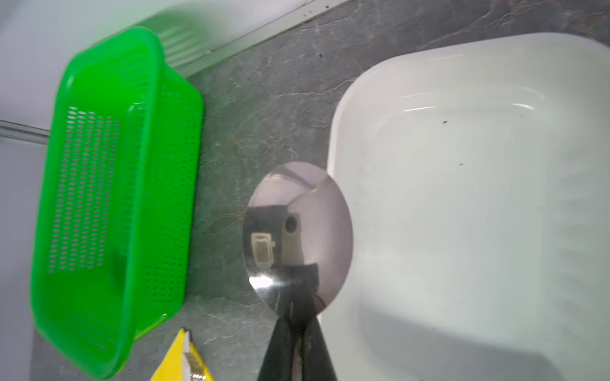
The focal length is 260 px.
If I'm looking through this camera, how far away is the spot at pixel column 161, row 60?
I'd say 27.0 centimeters.
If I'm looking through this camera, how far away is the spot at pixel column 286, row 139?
I'd say 30.0 centimeters.
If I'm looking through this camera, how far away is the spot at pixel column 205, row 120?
I'd say 36.7 centimeters.
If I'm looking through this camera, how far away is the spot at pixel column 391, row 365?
I'd say 22.5 centimeters.
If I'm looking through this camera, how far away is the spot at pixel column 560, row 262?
I'd say 18.1 centimeters.
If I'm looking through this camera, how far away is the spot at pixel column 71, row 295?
I'd say 38.9 centimeters.
